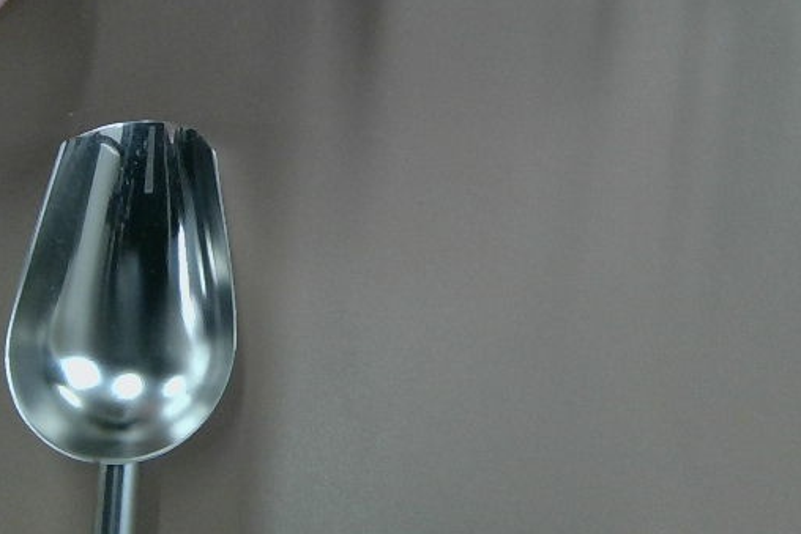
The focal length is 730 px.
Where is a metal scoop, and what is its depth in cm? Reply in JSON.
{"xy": [120, 333], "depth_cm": 32.1}
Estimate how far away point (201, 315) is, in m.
0.328
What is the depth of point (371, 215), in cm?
35.2
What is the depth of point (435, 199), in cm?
35.2
